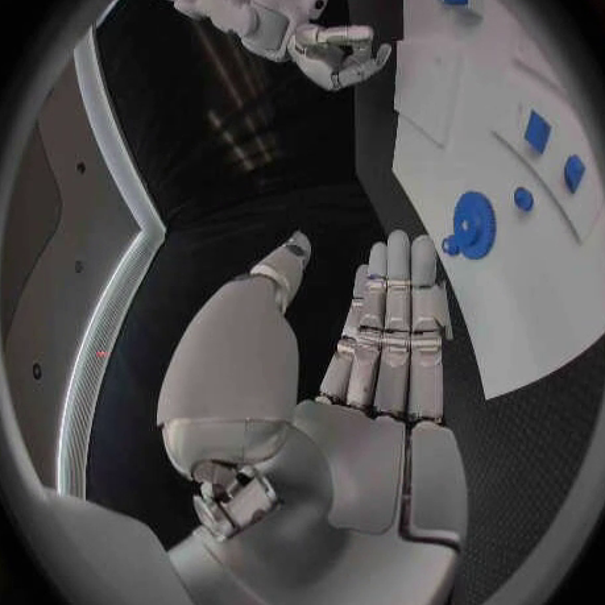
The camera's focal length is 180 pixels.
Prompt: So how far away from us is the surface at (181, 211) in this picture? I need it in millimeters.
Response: 1457 millimeters.

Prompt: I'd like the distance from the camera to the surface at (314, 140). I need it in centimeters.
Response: 103.1 centimeters.

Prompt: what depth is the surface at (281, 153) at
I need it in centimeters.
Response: 111.4 centimeters.

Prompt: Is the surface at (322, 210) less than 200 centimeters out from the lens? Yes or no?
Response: Yes.

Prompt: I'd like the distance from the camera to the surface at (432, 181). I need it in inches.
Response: 7.8 inches.

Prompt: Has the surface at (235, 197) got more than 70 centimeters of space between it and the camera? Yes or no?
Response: Yes.

